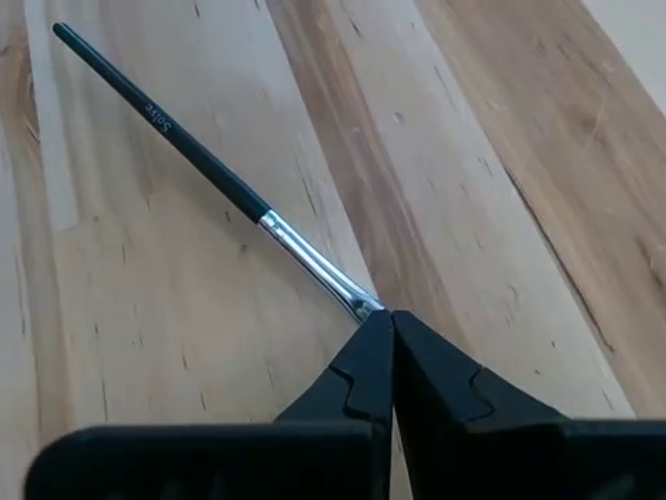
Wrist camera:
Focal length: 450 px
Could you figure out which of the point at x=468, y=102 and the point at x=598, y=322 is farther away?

The point at x=468, y=102.

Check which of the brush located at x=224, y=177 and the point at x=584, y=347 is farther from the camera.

The brush located at x=224, y=177.

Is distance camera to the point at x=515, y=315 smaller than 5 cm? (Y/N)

N.

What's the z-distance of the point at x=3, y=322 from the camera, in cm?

13.5 cm.

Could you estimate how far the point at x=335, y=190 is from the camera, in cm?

12.6 cm.

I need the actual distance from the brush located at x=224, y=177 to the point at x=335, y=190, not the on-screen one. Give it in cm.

3.2 cm.

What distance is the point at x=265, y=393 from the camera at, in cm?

11.3 cm.

